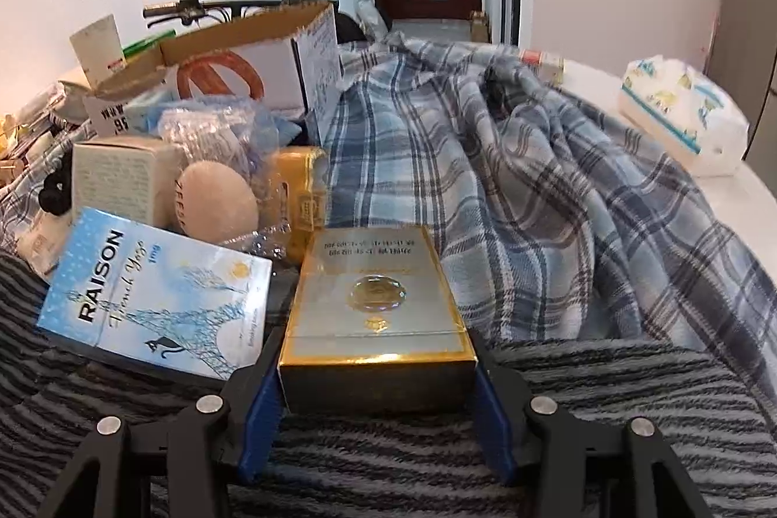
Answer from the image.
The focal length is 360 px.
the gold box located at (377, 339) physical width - 5.4 cm
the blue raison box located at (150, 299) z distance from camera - 11.1 cm
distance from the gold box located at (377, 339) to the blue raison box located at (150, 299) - 8.2 cm
